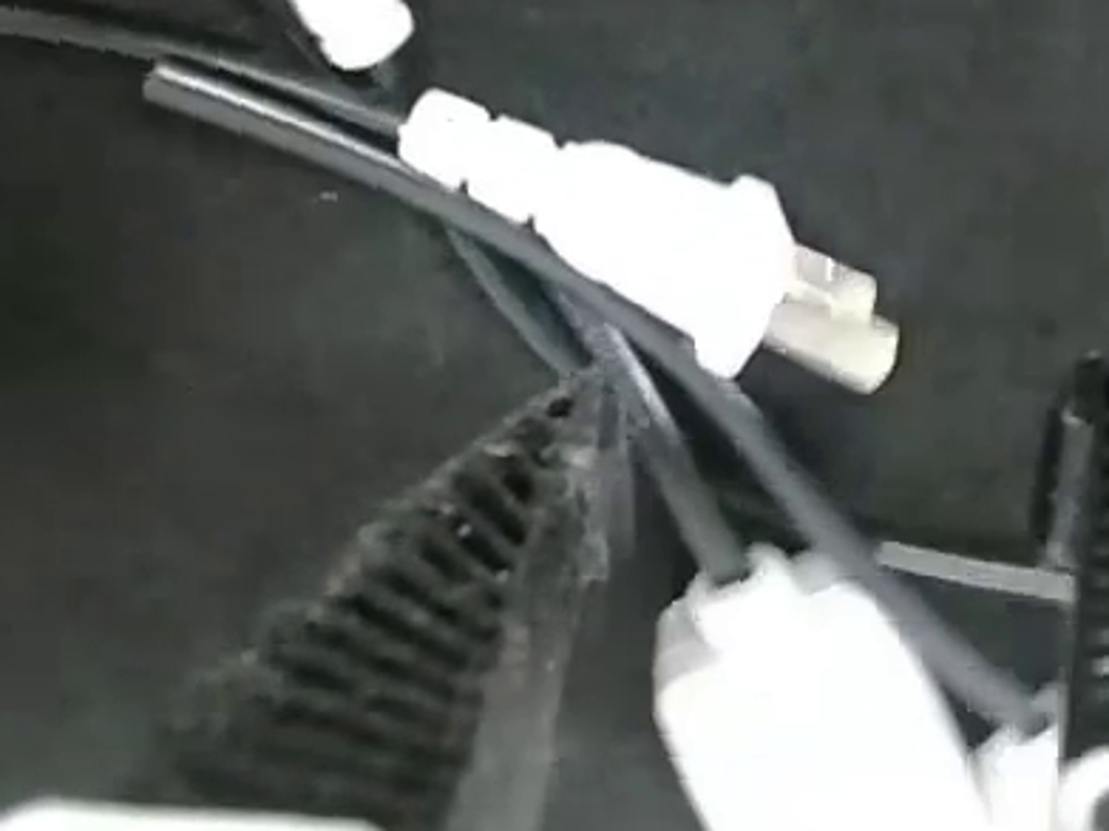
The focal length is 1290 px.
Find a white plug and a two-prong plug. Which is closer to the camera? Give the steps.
White plug: pixel (798, 741), depth ~ 16.0 cm
Two-prong plug: pixel (642, 231), depth ~ 13.9 cm
Depths: 13.9 < 16.0
Closer: two-prong plug
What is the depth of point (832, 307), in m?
0.150
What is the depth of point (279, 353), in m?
0.151
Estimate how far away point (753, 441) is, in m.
0.152
